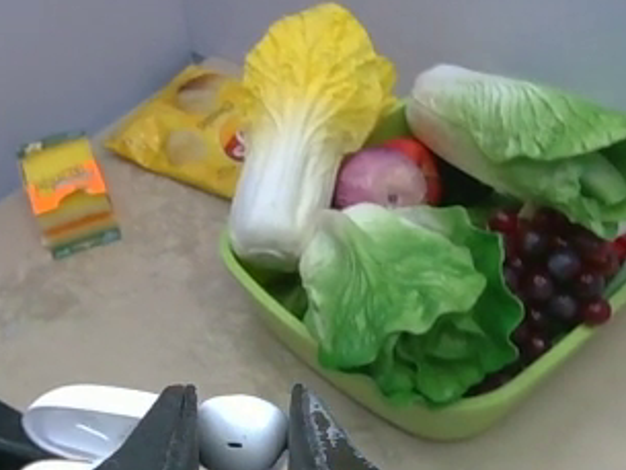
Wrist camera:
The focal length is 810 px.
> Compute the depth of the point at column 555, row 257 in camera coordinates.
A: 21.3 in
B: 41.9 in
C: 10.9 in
A
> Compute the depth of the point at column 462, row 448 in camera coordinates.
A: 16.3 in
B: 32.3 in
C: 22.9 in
C
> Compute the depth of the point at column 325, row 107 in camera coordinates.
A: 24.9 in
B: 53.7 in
A
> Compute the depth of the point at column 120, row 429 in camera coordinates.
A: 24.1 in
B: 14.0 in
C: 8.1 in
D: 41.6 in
C
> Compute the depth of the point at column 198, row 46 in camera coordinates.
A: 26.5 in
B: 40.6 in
B
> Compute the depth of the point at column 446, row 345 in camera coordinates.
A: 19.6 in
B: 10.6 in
A
